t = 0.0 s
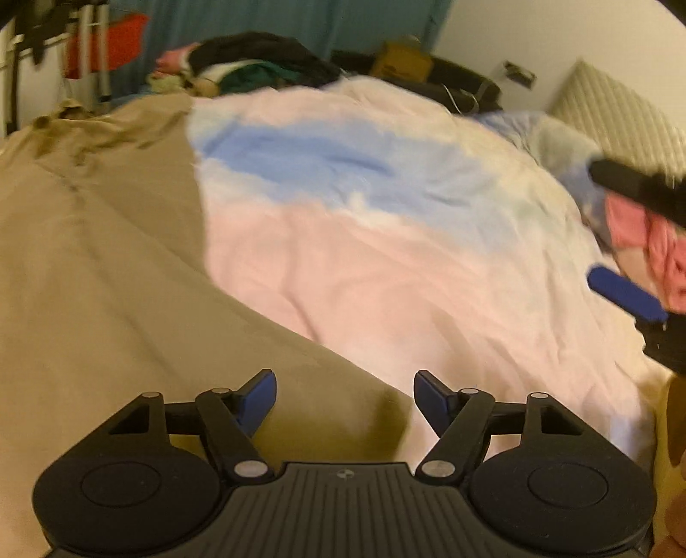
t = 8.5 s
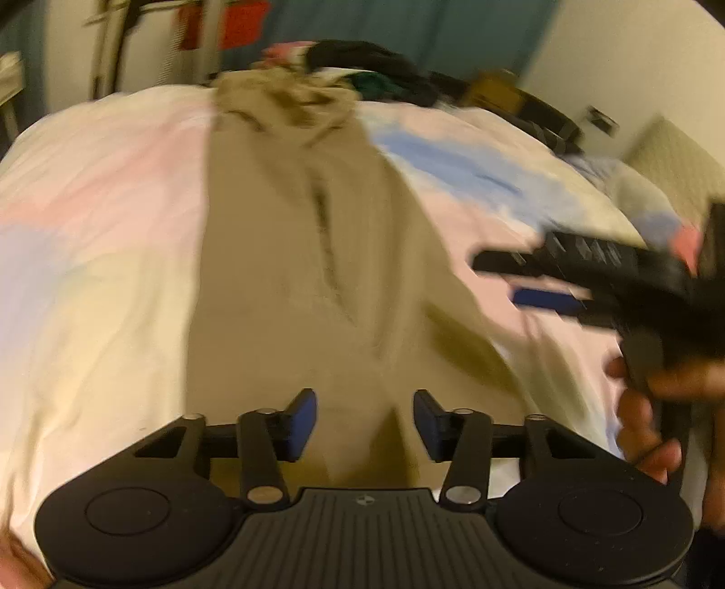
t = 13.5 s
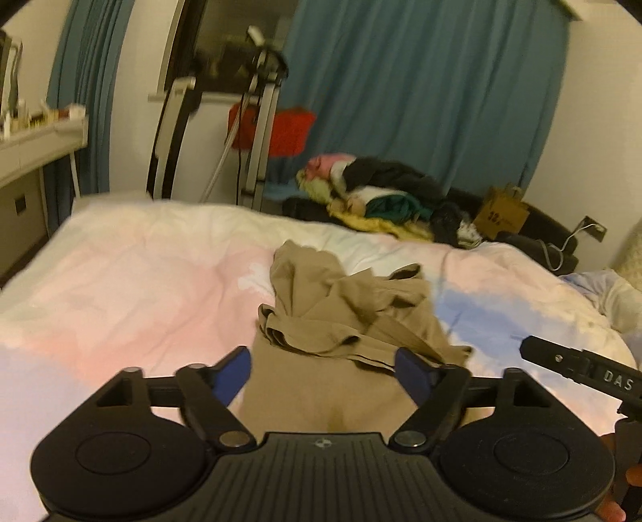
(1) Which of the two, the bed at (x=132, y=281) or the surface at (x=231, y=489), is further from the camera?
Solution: the bed at (x=132, y=281)
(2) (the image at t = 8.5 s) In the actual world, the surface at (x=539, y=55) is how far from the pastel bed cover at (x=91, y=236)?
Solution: around 89.6 in
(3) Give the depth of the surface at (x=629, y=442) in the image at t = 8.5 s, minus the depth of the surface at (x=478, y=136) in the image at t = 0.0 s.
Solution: -17.2 in
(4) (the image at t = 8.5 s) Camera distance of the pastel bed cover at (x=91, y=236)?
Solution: around 9.1 in
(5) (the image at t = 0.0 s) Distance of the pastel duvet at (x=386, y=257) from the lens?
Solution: around 12.4 in
